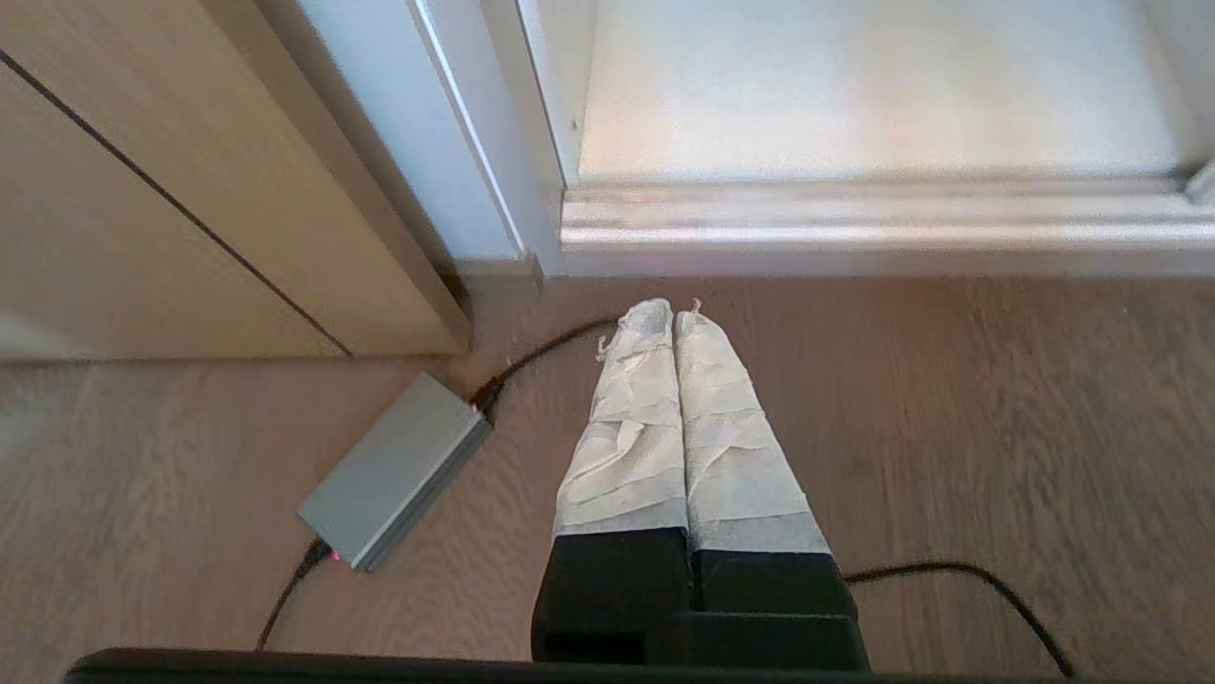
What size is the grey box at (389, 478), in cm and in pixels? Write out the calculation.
Actual span ≈ 20.5 cm
Endpoints: (330, 545), (460, 399)
Apparent span = √((460 - 330)² + (545 - 399)²) = 195 px
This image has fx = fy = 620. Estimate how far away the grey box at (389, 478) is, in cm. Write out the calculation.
Depth = focal length · actual span / apparent span = 620 · 20.5 / 195 = 65.2 cm
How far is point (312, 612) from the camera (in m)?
0.676
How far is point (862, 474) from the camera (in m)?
0.693
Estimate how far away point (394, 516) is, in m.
0.663
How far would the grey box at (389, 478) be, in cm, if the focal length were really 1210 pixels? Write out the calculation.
Depth = focal length · actual span / apparent span = 1210 · 20.5 / 195 = 127.2 cm
